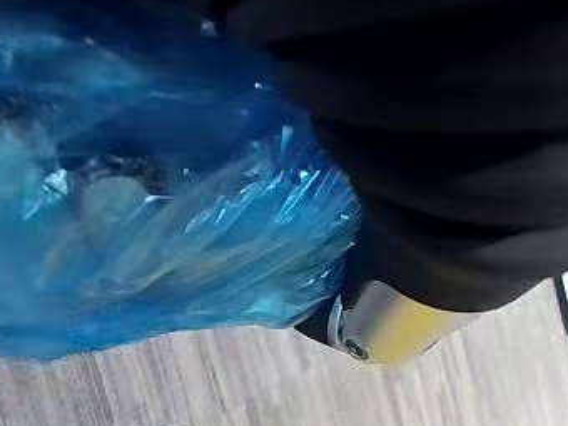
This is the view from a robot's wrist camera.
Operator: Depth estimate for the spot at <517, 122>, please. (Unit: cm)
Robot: Approximately 6.5 centimeters.
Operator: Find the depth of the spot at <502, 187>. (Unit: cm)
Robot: Approximately 7.3 centimeters.
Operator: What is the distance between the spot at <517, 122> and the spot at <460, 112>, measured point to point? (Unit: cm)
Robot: Approximately 0.7 centimeters.
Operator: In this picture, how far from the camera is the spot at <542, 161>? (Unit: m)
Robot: Approximately 0.070 meters.
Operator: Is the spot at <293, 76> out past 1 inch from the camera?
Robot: Yes.
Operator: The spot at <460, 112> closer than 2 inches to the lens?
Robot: No.
